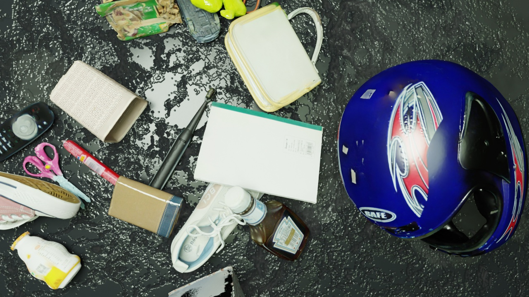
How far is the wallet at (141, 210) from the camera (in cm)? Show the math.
Opposite edges: (112, 195), (177, 219)
Physical size across the view ≈ 12.0 cm
Apparent size = sqrt((177 - 112)^2 + (219 - 195)^2) = 69 px
Focal length ≈ 380 px
Distance from the camera = focal length * physical size / apparent size = 380 * 12.0 / 69 = 66.1 cm
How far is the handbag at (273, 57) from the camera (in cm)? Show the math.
Opposite edges: (273, 2), (273, 111)
Physical size across the view ≈ 19.2 cm
Apparent size = 111 - 2 = 109 px
Distance from the camera = focal length * physical size / apparent size = 380 * 19.2 / 109 = 66.9 cm
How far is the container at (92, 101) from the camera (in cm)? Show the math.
Opposite edges: (63, 75), (132, 126)
Physical size across the view ≈ 14.0 cm
Apparent size = sqrt((132 - 63)^2 + (126 - 75)^2) = 86 px
Distance from the camera = focal length * physical size / apparent size = 380 * 14.0 / 86 = 61.9 cm
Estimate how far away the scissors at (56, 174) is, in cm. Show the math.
Opposite edges: (22, 166), (89, 198)
Physical size across the view ≈ 13.0 cm
Apparent size = sqrt((89 - 22)^2 + (198 - 166)^2) = 74 px
Distance from the camera = focal length * physical size / apparent size = 380 * 13.0 / 74 = 66.8 cm
